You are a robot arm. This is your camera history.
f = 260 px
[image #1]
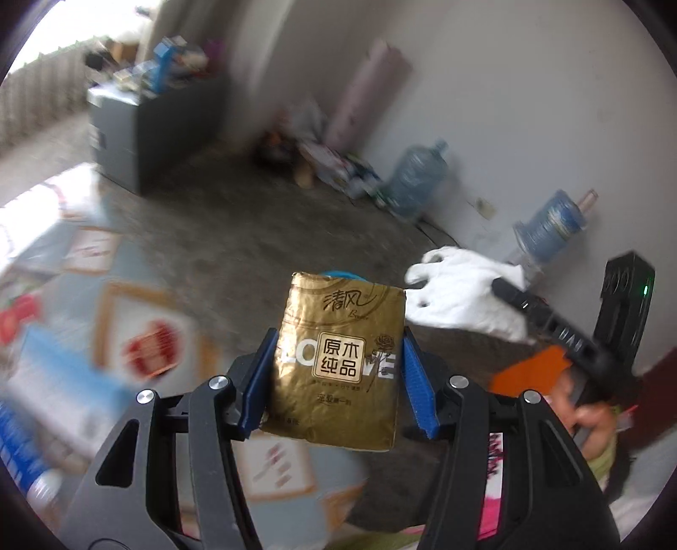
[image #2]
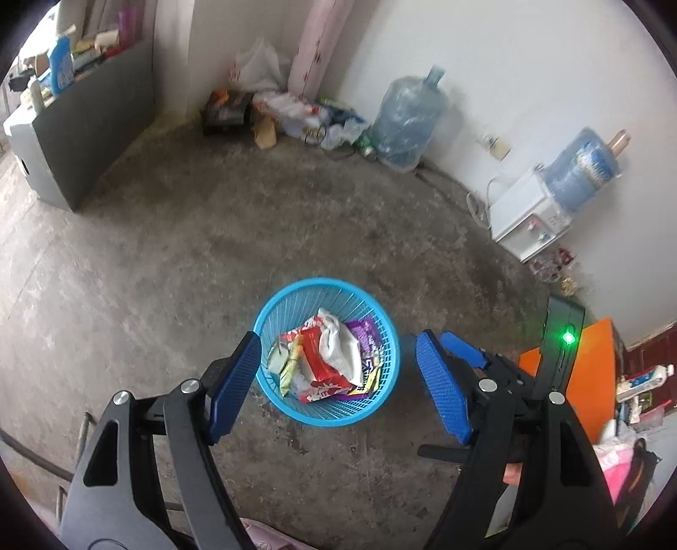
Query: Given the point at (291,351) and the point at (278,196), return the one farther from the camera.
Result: The point at (278,196)
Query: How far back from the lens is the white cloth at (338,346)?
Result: ~462 millimetres
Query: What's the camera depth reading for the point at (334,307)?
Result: ~502 millimetres
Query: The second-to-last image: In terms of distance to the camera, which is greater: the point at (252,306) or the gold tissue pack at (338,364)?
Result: The point at (252,306)
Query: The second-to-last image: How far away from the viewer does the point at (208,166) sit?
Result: ~1019 millimetres
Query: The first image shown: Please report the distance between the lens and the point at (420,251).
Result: ~1301 millimetres
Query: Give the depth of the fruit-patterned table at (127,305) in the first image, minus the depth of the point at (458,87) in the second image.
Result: -674 millimetres
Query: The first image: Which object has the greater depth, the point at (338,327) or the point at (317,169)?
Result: The point at (317,169)
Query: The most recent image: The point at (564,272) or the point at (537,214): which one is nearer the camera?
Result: The point at (537,214)
